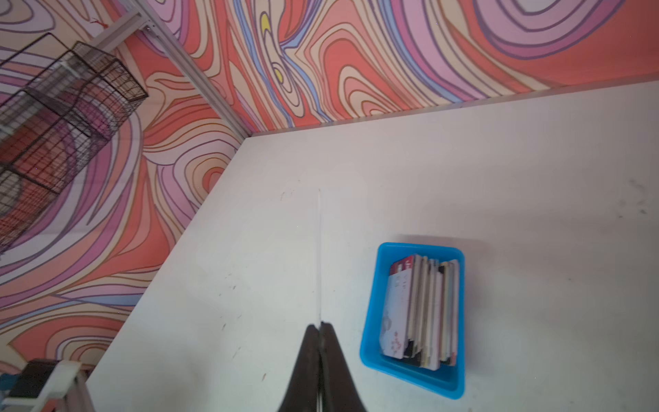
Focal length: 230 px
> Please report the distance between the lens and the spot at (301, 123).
That's 0.676 m.
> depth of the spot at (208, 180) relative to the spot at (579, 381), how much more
Around 0.556 m, I think.
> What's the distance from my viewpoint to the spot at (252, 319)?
0.382 m from the camera.
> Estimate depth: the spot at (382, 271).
Close to 0.284 m.
